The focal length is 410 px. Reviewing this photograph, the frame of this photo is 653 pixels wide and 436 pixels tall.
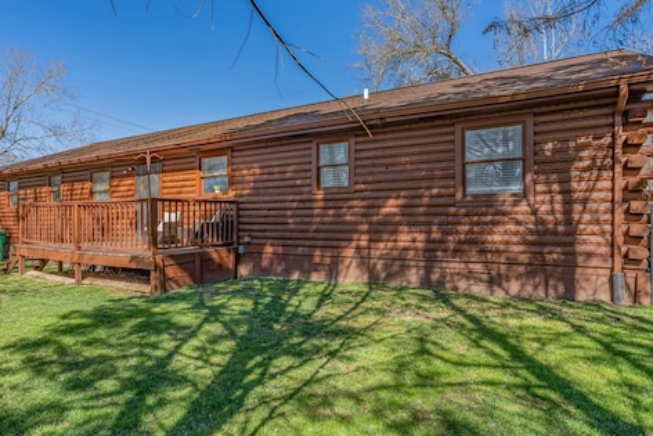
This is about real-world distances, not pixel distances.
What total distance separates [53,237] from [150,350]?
6.13 meters

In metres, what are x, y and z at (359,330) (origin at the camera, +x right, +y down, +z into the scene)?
(0.34, 1.23, 4.52)

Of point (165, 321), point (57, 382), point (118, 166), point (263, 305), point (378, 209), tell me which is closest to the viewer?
point (57, 382)

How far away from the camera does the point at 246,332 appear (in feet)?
14.4

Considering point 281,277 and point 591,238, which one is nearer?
point 591,238

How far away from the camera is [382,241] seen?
287 inches

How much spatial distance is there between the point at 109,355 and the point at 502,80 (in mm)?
7441

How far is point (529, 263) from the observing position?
6262mm

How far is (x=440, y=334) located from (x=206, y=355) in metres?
2.38

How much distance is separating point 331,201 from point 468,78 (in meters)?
4.17

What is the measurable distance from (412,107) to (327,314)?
3.66m

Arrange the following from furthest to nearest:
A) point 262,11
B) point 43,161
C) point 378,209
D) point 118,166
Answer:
point 43,161
point 118,166
point 378,209
point 262,11

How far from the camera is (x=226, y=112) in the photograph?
46.3ft

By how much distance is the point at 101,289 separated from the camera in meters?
6.83

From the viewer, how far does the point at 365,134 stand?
294 inches

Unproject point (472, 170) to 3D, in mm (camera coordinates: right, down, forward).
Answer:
(2249, -729, 6716)

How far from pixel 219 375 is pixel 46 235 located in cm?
734

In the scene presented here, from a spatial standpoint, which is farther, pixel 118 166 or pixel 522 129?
pixel 118 166

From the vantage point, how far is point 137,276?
27.2 ft

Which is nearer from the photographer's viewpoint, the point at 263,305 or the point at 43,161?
the point at 263,305

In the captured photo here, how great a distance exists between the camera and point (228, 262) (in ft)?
26.8

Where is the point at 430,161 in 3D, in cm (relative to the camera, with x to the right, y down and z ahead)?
(167, -92, 695)

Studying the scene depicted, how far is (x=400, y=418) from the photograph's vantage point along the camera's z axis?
2.62 m
